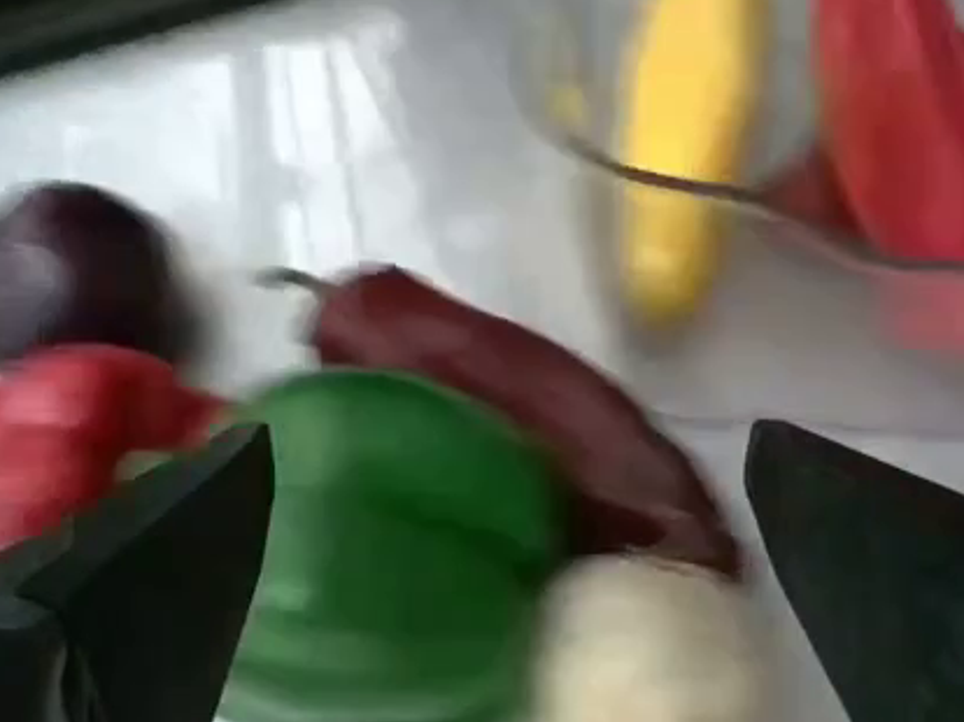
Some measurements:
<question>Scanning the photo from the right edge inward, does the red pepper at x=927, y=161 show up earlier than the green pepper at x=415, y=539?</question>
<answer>Yes</answer>
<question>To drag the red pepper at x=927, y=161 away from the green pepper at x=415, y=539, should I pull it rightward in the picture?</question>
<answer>Yes</answer>
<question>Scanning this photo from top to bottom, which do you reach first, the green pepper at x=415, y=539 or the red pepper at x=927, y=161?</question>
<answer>The red pepper</answer>
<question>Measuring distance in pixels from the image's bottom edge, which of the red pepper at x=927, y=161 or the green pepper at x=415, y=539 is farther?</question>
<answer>The red pepper</answer>
